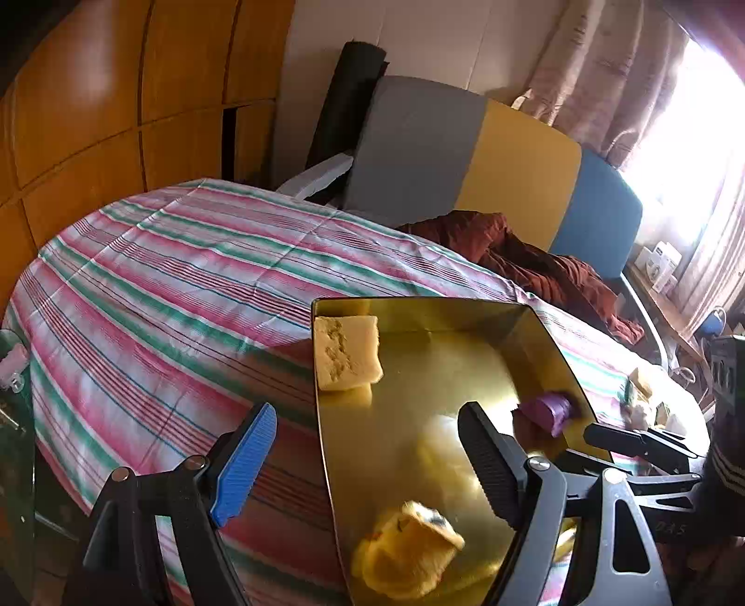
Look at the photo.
Q: Compute the position of the yellow crumpled packet relative to the camera in cm. Axis convention: x right, y down, z forward.
A: [2.4, 12.7, 11.9]
Q: Using the camera axes x right, y down, z forward, what are the x, y, z coordinates of the sponge in cm?
A: [-1.6, 3.0, 24.8]
